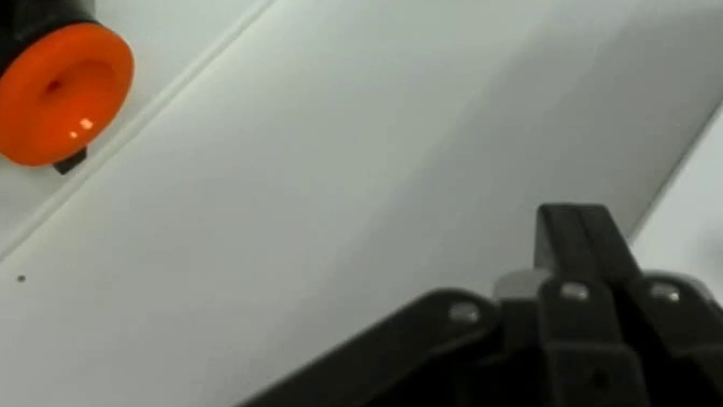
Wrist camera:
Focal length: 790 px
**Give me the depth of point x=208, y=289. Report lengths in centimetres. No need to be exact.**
about 54 centimetres

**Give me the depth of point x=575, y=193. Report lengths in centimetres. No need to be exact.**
about 55 centimetres

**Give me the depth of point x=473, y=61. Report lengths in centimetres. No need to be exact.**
about 59 centimetres

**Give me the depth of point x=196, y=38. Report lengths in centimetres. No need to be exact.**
about 59 centimetres

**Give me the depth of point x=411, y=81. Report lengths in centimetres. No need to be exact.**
about 59 centimetres

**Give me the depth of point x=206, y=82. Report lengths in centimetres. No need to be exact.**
about 59 centimetres

